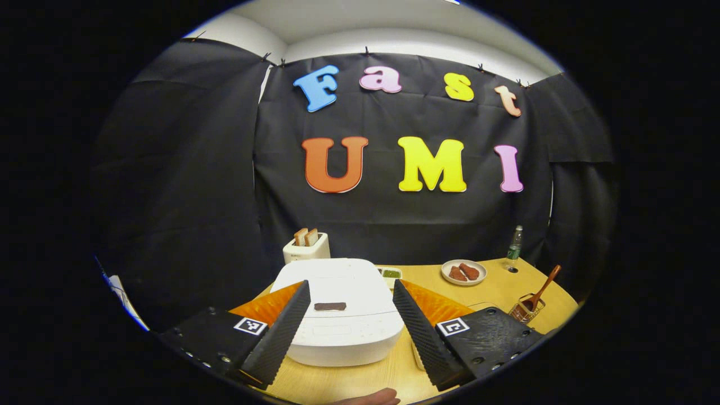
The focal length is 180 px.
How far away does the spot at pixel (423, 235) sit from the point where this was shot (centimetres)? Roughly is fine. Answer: 83 centimetres
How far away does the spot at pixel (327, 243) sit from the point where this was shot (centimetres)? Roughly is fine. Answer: 71 centimetres
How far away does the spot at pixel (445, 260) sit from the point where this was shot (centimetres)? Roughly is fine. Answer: 83 centimetres
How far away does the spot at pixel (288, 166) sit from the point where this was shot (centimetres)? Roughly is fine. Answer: 82 centimetres
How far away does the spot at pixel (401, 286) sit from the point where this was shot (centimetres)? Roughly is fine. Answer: 13 centimetres
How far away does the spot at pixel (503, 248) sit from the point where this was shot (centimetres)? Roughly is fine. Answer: 77 centimetres
